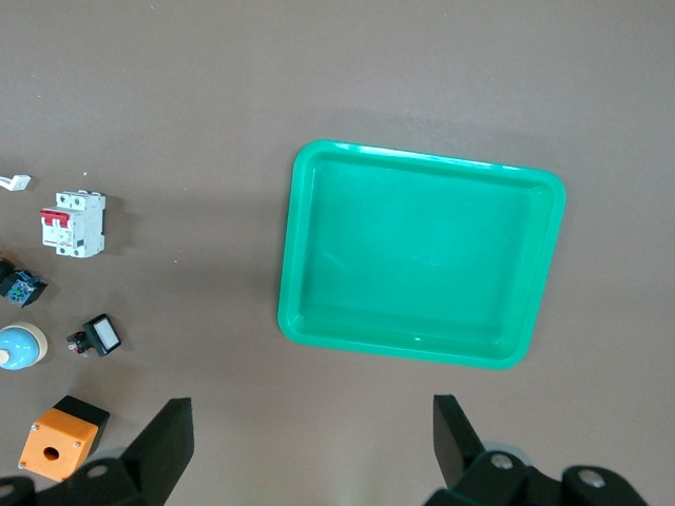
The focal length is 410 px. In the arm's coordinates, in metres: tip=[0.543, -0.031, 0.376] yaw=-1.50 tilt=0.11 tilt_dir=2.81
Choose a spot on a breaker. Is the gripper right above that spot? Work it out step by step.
Breaker: pixel (71, 224)
Spot straight below the gripper: (340, 239)
Error right in the image ≈ -0.311 m
Error up in the image ≈ 0.033 m
Image right, in the arm's axes = (cos(yaw), sin(yaw)) = (cos(-1.50), sin(-1.50)) = (0.071, -0.997)
Image up, in the arm's axes = (-sin(yaw), cos(yaw)) = (0.997, 0.071)
Move = error right × image right + error up × image up = -0.311 × (0.071, -0.997) + 0.033 × (0.997, 0.071) = (0.011, 0.312) m
Goal = tip + move = (0.543, -0.031) + (0.011, 0.312) = (0.554, 0.281) m
Length of the move = √(0.011² + 0.312²) = 0.312 m
Lined up (within 0.02 m)? 0.312 ≥ 0.02, so no
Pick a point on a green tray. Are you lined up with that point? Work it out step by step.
Green tray: pixel (418, 253)
Spot straight below the gripper: (340, 239)
Error right in the image ≈ 0.101 m
Error up in the image ≈ -0.020 m
Image right, in the arm's axes = (cos(yaw), sin(yaw)) = (cos(-1.50), sin(-1.50)) = (0.071, -0.997)
Image up, in the arm's axes = (-sin(yaw), cos(yaw)) = (0.997, 0.071)
Move = error right × image right + error up × image up = 0.101 × (0.071, -0.997) + (-0.020) × (0.997, 0.071) = (-0.013, -0.102) m
Goal = tip + move = (0.543, -0.031) + (-0.013, -0.102) = (0.530, -0.133) m
Length of the move = √((-0.013)² + (-0.102)²) = 0.103 m
Lined up (within 0.02 m)? 0.103 ≥ 0.02, so no
